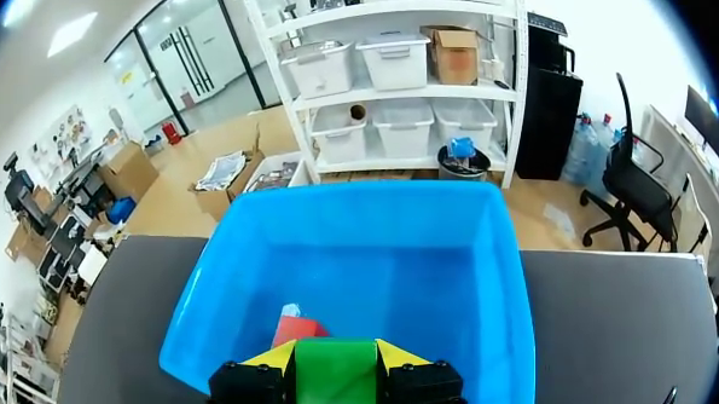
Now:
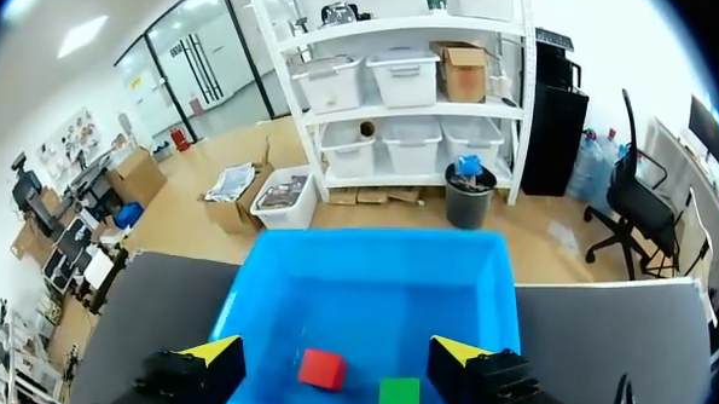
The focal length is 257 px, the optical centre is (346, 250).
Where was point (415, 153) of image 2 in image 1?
[406, 136]
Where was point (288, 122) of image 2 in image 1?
[279, 111]
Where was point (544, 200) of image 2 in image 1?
[539, 183]
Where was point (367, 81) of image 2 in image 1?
[357, 65]
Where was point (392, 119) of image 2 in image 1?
[382, 102]
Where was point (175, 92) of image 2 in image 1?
[166, 86]
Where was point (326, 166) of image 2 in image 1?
[318, 152]
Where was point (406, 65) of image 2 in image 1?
[396, 48]
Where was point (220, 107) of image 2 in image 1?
[211, 99]
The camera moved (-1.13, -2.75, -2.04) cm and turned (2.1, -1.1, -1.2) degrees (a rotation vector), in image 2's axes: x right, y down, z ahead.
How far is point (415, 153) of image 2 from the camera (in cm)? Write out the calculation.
Same point in image 1: (406, 136)
Lens distortion: too large to triangulate
Depth ≈ 117.1 cm
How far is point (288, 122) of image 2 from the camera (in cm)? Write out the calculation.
Same point in image 1: (279, 111)
Lens distortion: too large to triangulate
Depth ≈ 263.7 cm
